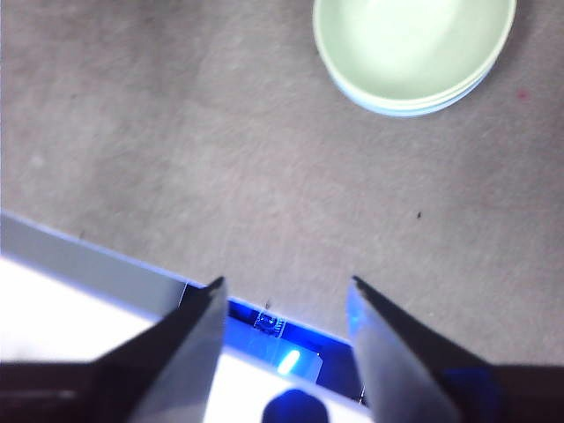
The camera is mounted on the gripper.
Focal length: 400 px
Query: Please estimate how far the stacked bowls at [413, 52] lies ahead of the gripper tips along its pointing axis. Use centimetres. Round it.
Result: Around 27cm to go.
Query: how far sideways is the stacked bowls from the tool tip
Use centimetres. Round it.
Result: Roughly 11cm to the right.
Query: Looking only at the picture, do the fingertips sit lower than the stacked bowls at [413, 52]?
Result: Yes.
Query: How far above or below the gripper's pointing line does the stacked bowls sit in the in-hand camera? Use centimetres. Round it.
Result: The stacked bowls are 7cm up.
